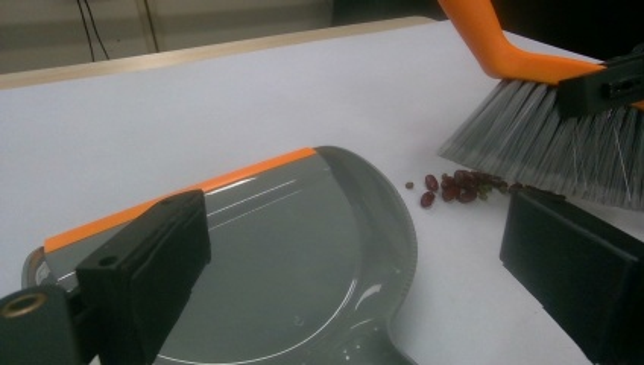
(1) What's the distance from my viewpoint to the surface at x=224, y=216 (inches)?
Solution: 7.9
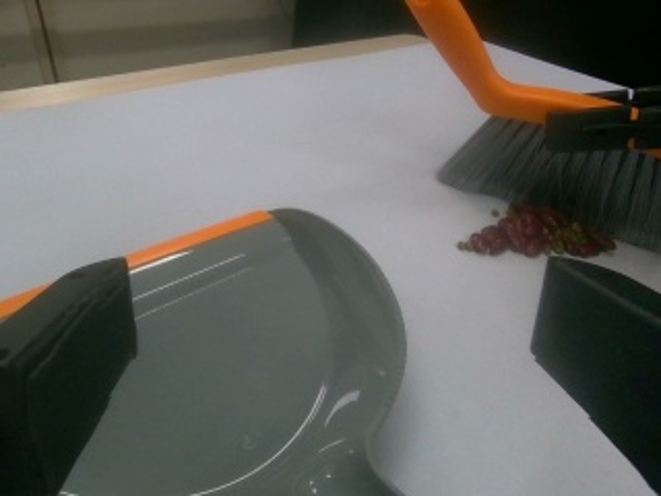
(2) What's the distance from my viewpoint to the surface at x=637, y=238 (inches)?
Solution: 11.8
